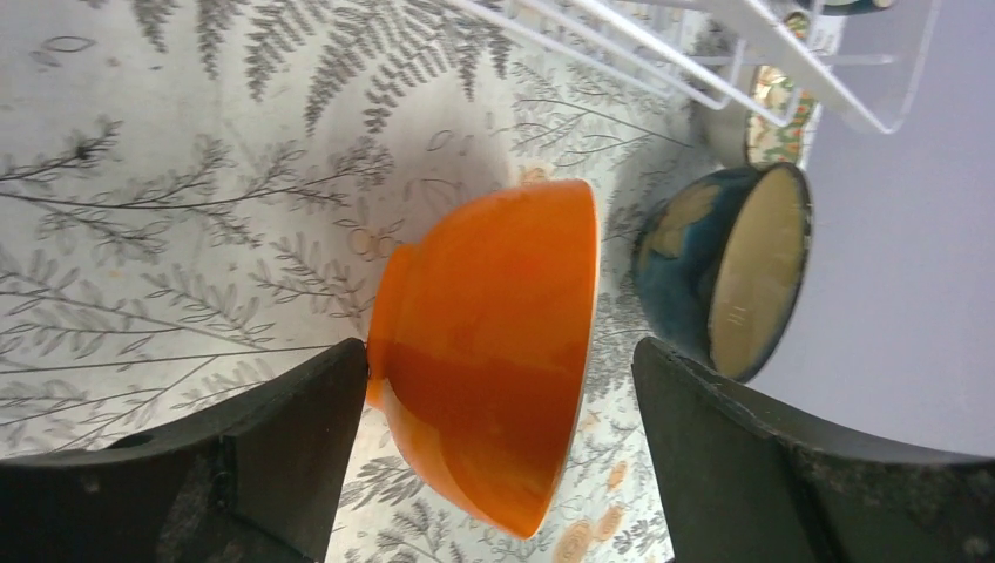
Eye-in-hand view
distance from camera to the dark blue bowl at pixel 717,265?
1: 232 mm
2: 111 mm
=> 1
